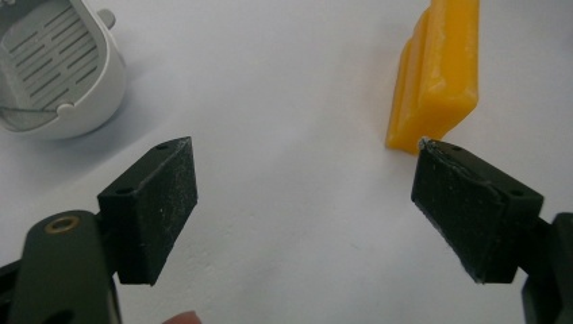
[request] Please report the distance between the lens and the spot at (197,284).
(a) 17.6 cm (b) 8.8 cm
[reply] a
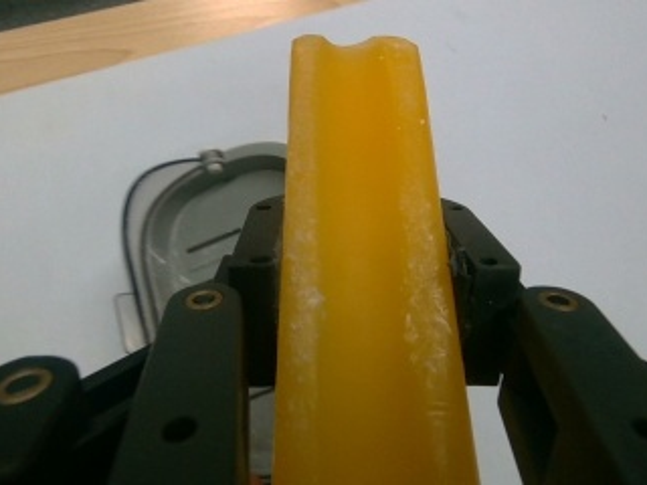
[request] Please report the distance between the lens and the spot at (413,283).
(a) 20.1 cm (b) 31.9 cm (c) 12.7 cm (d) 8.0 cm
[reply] d
